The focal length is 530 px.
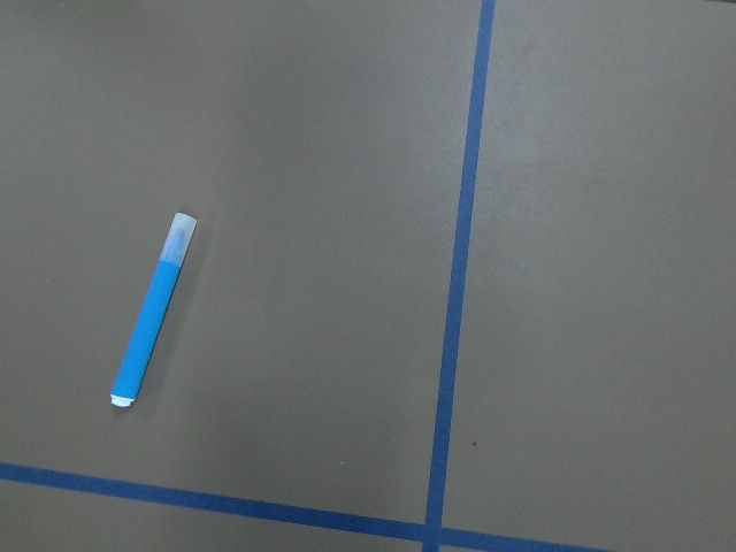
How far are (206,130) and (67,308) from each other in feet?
0.53

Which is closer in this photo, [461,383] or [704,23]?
[461,383]

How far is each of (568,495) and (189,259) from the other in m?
0.29

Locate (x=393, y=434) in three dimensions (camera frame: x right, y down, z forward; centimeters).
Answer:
(1.6, 10.3, 34.1)

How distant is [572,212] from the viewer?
371mm

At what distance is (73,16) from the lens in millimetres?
423

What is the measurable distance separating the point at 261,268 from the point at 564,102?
9.87 inches

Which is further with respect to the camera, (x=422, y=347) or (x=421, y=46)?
(x=421, y=46)

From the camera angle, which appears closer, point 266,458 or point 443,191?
point 266,458

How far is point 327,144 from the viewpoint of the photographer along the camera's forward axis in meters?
0.39

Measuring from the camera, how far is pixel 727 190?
0.37 metres

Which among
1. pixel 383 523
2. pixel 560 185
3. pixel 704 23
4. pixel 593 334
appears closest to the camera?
pixel 383 523

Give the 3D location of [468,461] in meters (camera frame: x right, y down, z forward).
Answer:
(0.063, 0.119, 0.335)

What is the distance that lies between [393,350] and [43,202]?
277 mm

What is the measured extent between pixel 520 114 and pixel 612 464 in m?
0.25

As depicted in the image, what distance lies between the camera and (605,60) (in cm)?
39.6

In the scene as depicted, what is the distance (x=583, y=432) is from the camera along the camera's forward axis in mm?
337

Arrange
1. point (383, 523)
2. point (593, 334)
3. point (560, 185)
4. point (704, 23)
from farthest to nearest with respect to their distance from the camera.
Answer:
point (704, 23) > point (560, 185) > point (593, 334) > point (383, 523)

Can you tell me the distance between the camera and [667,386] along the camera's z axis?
0.34m

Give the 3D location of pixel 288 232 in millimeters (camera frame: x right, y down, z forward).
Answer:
(-57, -29, 375)

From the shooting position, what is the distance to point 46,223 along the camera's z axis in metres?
0.38

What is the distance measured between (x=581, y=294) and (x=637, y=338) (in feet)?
0.15

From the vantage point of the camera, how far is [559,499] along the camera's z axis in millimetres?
328
